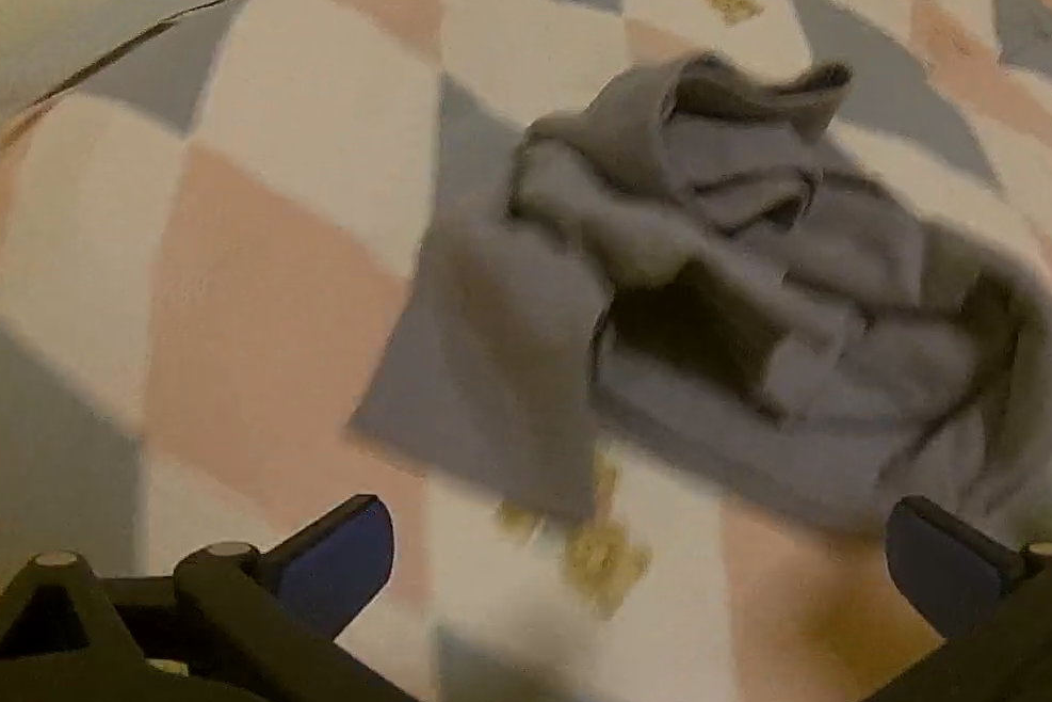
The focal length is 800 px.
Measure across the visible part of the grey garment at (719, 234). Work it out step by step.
Physical size: about 18.9 cm
Endpoints: (710, 478), (726, 63)
Apparent size = sqrt((726 - 710)^2 + (478 - 63)^2) = 415 px
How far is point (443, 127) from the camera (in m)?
0.396
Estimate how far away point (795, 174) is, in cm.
37.9
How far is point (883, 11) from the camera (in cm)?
57.0
